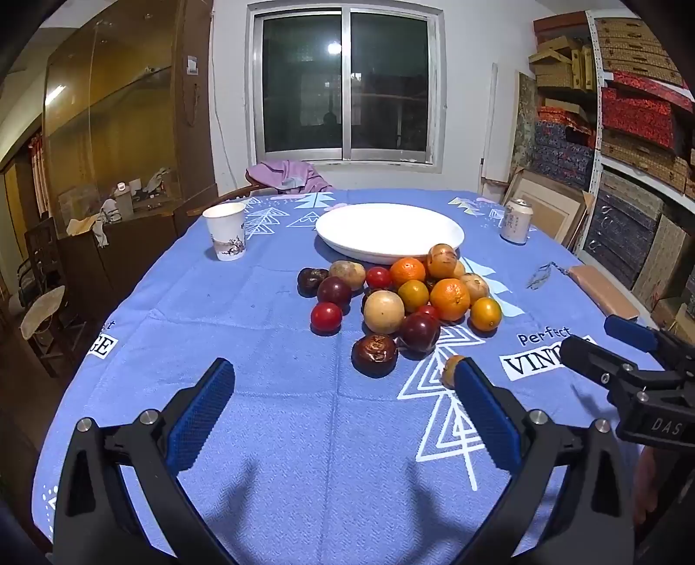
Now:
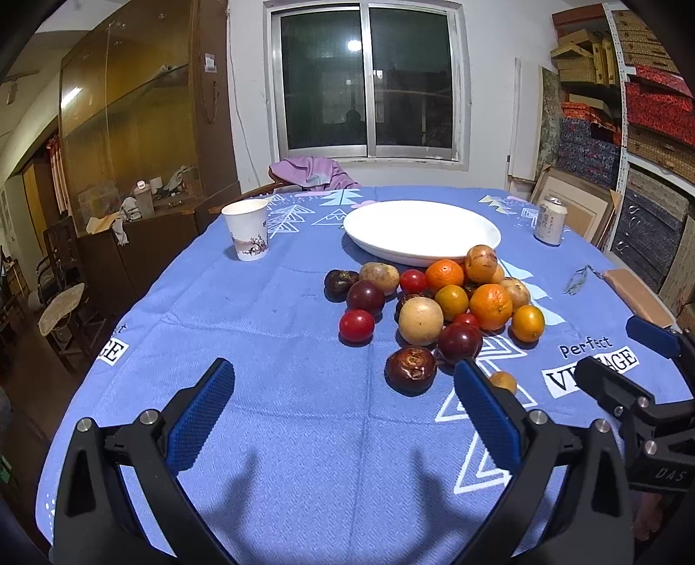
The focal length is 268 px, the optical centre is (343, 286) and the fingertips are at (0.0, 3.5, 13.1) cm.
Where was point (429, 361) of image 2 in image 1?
[390, 346]
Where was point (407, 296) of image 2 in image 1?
[372, 290]
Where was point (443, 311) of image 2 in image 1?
[404, 303]
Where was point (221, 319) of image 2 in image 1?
[204, 314]
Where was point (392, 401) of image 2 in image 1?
[359, 382]
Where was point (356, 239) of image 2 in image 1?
[327, 240]
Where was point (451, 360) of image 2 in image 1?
[412, 346]
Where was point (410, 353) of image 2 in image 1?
[373, 339]
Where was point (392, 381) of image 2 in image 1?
[358, 364]
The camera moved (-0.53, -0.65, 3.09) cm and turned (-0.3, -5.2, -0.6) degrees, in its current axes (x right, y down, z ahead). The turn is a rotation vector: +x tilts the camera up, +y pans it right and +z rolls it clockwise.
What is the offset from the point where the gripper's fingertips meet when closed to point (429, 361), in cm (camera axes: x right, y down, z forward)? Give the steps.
Same point in image 1: (390, 346)
Lens distortion: too large to triangulate
Depth ≈ 20.2 cm
Right of the camera ≈ 7.0 cm
Down from the camera ≈ 6.1 cm
From the fingertips = (right, down, depth) - fingertips = (7.0, 6.1, 20.2) - (0.0, 3.5, 13.1) = (7.0, 2.6, 7.1) cm
If I closed now, would that point be between the fingertips? no
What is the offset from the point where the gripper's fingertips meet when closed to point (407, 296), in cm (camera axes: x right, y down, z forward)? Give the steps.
Same point in image 1: (372, 290)
Lens distortion: too large to triangulate
Depth ≈ 27.5 cm
Right of the camera = (x - centre x) × depth / focal length = (407 - 343) × 27.5 / 268 = 6.6 cm
Down from the camera = (y - centre y) × depth / focal length = (296 - 286) × 27.5 / 268 = 1.0 cm
From the fingertips = (right, down, depth) - fingertips = (6.6, 1.0, 27.5) - (0.0, 3.5, 13.1) = (6.6, -2.5, 14.4) cm
If I closed now, would that point be between the fingertips? no
